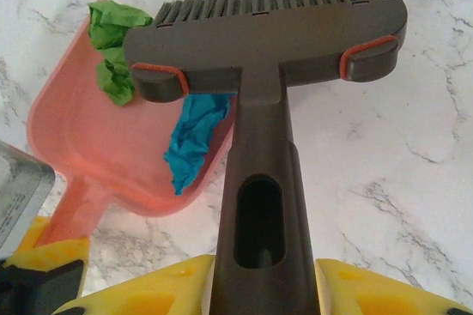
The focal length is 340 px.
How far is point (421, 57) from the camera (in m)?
0.22
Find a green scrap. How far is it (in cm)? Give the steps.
Location: (112, 18)
Endpoints: (101, 89), (122, 4)
Span in the image = sqrt((122 - 101)^2 + (89 - 4)^2) = 88 px
Actual span ≈ 6.3 cm
Depth = focal length * actual span / span in the image = 340 * 6.3 / 88 = 24.3 cm
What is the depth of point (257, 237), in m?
0.09
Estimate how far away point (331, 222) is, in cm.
22.3
